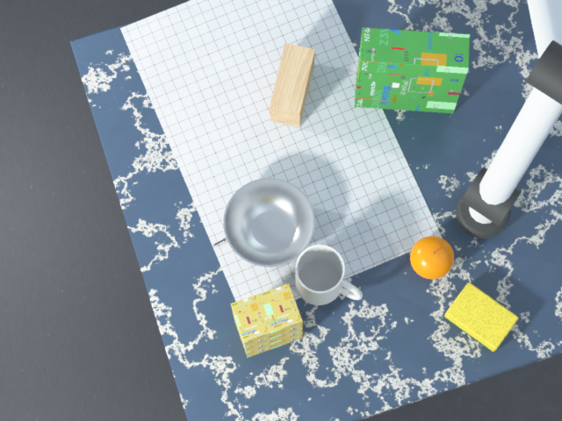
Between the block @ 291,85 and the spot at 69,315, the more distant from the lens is the spot at 69,315.
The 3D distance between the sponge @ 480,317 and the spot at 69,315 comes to 102 centimeters.
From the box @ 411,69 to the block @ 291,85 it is 22 centimeters.
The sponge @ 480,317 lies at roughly 226 centimeters from the camera.
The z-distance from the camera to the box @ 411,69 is 219 centimeters.
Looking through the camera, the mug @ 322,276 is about 232 centimeters away.
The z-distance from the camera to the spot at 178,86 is 240 centimeters.
